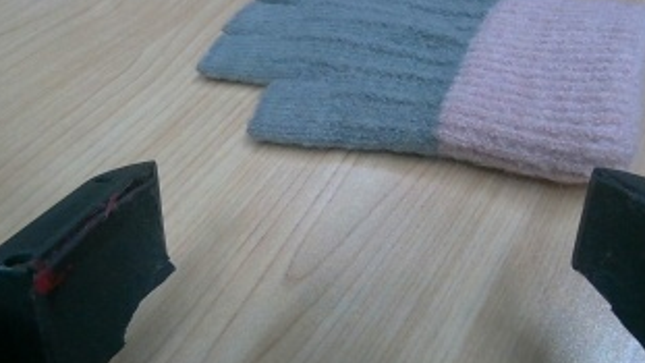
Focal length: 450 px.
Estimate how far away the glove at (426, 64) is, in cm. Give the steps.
True span ≈ 15.7 cm
Endpoints: (222, 36), (643, 94)
Apparent span = √((643 - 222)² + (94 - 36)²) = 425 px
Depth = focal length · true span / apparent span = 450 · 15.7 / 425 = 16.6 cm
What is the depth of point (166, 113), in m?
0.180
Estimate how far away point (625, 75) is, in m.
0.131
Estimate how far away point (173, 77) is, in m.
0.193
